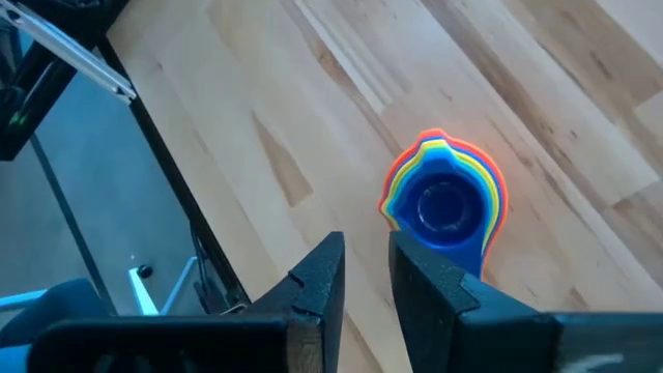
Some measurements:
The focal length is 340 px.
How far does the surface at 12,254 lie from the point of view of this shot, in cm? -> ~202.1 centimeters
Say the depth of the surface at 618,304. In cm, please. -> ~24.2 centimeters
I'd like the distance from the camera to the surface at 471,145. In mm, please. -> ~279 millimeters
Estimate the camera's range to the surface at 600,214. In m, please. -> ~0.246 meters
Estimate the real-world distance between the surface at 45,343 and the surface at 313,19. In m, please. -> ~0.350 meters
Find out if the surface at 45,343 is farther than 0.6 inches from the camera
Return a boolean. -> true
